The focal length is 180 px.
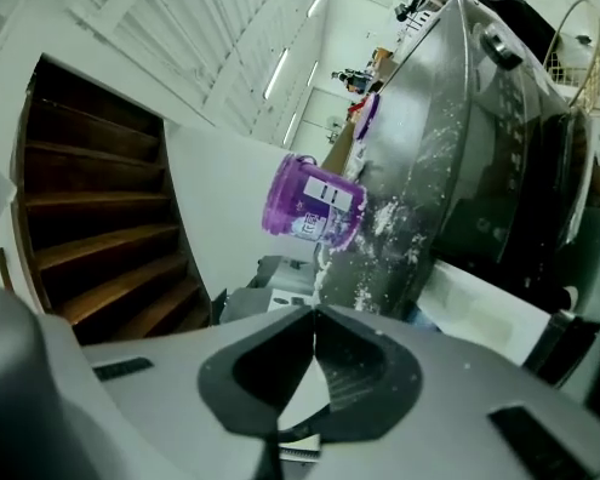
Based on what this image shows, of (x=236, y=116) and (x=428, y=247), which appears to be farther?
(x=236, y=116)

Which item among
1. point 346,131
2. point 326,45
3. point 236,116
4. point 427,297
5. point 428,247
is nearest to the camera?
point 428,247

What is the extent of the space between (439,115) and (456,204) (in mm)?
115

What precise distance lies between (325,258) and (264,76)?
3978mm

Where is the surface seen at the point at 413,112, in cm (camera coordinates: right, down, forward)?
(16.5, -18.3, 19.5)

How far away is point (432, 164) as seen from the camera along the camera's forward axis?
5.56 inches

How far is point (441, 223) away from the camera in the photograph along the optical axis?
0.12m

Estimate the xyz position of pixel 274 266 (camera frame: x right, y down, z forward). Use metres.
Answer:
(-0.166, 0.171, 1.192)

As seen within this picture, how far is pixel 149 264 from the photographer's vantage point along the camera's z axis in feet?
3.85

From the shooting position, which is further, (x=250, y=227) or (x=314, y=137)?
(x=314, y=137)

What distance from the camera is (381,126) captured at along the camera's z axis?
0.33 meters

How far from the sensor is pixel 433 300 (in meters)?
0.16

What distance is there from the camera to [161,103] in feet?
3.54

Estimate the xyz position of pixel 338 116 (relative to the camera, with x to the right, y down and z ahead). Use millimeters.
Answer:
(1122, -3656, 4601)

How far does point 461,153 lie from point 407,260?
105 millimetres

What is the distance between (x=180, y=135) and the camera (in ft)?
4.55

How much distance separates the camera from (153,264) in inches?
47.13

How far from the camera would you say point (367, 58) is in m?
3.77

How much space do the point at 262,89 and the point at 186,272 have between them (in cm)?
353.4

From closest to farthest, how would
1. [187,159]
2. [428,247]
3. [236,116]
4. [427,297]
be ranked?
[428,247] < [427,297] < [187,159] < [236,116]

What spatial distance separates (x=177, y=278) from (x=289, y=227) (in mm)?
1574

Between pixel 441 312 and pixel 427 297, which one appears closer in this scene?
pixel 441 312

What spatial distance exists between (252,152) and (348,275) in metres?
1.49
